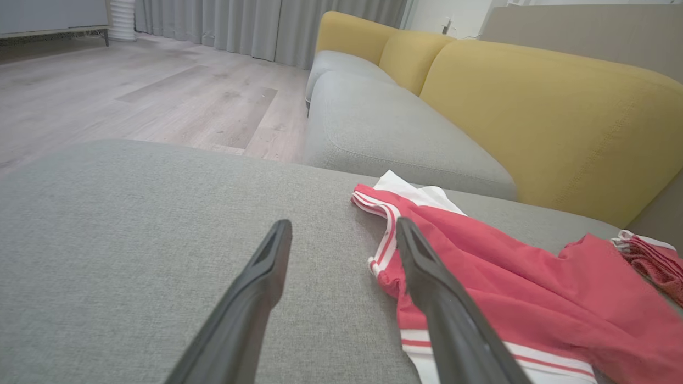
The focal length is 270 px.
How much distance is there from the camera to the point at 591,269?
28.7 cm

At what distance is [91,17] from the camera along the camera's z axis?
199.8 cm

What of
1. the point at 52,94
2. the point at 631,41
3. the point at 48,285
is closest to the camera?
the point at 48,285

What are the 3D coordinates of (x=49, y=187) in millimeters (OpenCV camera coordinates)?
(-299, -6, 260)

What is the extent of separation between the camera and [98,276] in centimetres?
18.7

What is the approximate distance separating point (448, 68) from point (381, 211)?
1.31 m

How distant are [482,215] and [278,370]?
0.36 m

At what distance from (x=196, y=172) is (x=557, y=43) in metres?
1.48

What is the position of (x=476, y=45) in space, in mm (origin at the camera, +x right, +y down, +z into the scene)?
(605, -656, 1205)

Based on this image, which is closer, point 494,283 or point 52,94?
point 494,283

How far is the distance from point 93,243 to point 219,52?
352.9 centimetres

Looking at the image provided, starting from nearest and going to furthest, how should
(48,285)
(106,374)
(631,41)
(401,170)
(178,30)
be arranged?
(106,374) < (48,285) < (401,170) < (631,41) < (178,30)

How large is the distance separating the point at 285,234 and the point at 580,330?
268mm

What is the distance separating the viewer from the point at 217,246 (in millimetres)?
233

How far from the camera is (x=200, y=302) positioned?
0.19 meters

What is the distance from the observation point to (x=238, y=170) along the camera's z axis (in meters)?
0.37

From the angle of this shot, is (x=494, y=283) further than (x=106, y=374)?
Yes

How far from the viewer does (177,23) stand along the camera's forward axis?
3154 mm

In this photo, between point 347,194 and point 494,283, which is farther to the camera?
point 347,194

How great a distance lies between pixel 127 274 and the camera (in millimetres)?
192

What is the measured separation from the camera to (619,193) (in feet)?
2.10

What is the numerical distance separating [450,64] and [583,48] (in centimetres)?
51.9

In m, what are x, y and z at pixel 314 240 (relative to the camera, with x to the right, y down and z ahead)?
(-0.027, 0.048, 0.265)
